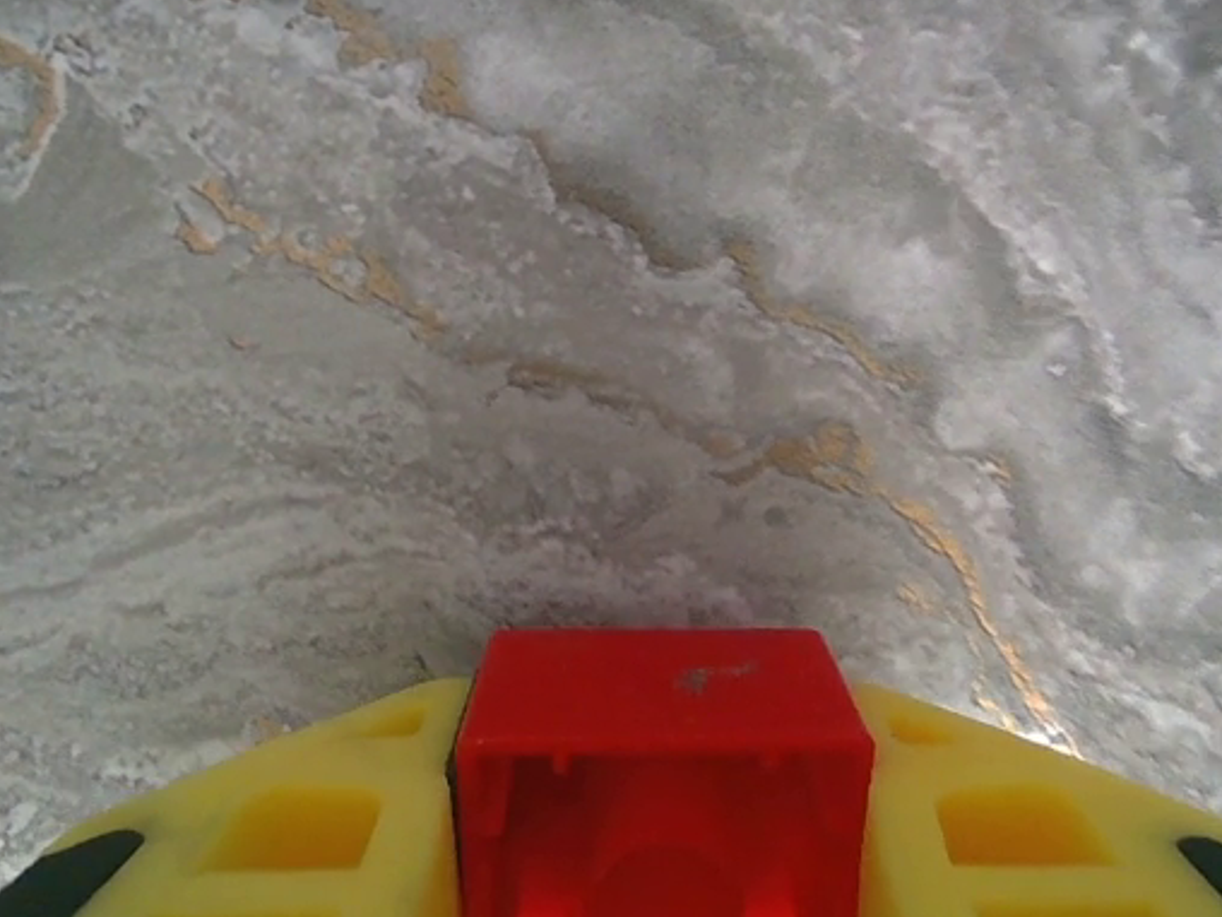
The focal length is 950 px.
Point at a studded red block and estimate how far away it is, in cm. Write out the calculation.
Location: (665, 783)
Edge pixels: (458, 796), (867, 796)
Span in pixels = 867 - 458 = 409 px
Actual span: about 3.0 cm
Distance = focal length * actual span / span in pixels = 950 * 3.0 / 409 = 7.0 cm
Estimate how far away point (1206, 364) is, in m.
0.098
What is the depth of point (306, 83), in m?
0.085
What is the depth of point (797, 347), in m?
0.093
